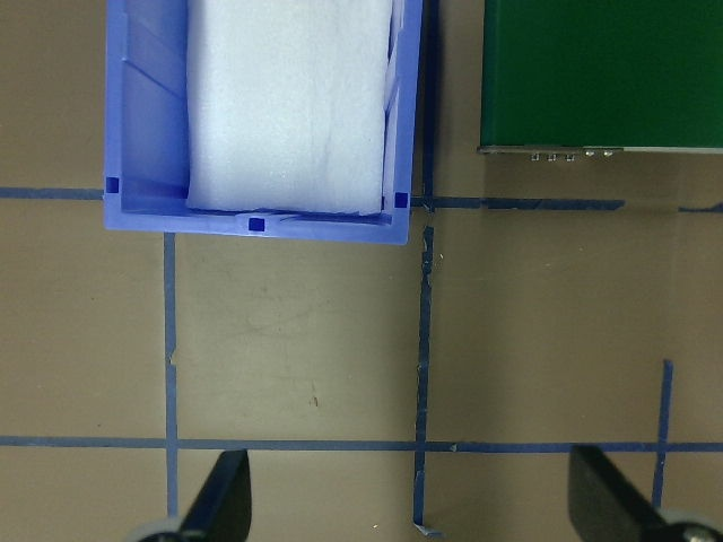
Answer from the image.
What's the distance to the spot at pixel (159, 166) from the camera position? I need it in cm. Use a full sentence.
The camera is separated from the spot at pixel (159, 166) by 40.2 cm.
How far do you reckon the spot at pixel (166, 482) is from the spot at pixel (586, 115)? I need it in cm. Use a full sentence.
The actual distance between the spot at pixel (166, 482) and the spot at pixel (586, 115) is close to 50.1 cm.
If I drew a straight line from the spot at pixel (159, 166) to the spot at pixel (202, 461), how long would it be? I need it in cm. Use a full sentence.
The 3D distance between the spot at pixel (159, 166) and the spot at pixel (202, 461) comes to 28.4 cm.
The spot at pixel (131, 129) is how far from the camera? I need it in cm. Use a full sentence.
The distance from the camera to the spot at pixel (131, 129) is 35.4 cm.
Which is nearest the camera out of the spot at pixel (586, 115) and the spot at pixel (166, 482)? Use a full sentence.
Depth-wise, of the spot at pixel (586, 115) and the spot at pixel (166, 482), the nearer is the spot at pixel (586, 115).
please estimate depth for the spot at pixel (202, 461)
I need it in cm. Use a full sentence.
Along the camera's viewing axis, the spot at pixel (202, 461) is 50.7 cm out.
